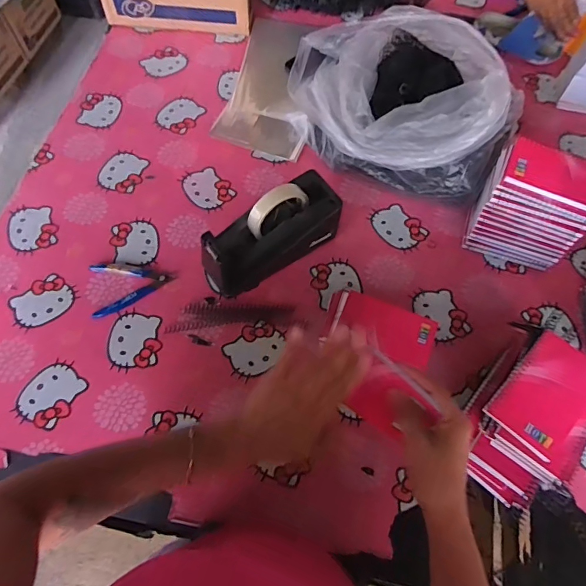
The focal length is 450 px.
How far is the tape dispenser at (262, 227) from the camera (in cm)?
64.0
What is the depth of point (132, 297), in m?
0.644
